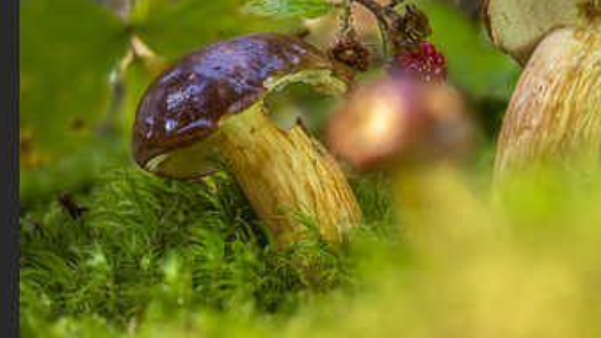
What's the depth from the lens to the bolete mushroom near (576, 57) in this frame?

The bolete mushroom near (576, 57) has a depth from the camera of 25.7cm.

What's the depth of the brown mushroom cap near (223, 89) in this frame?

The distance from the camera to the brown mushroom cap near (223, 89) is 21.8cm.

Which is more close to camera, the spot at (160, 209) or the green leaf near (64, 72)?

Between the spot at (160, 209) and the green leaf near (64, 72), the one closer to the camera is the spot at (160, 209).

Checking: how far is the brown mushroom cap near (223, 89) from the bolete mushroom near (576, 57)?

Measured point to point, the brown mushroom cap near (223, 89) and the bolete mushroom near (576, 57) are 11.3cm apart.

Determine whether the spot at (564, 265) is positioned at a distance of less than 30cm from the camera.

yep

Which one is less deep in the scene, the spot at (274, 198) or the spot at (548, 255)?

Between the spot at (548, 255) and the spot at (274, 198), the nearer to the camera turns out to be the spot at (548, 255).

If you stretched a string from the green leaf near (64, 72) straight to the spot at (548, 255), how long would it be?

The segment joining the green leaf near (64, 72) and the spot at (548, 255) has a length of 21.9cm.

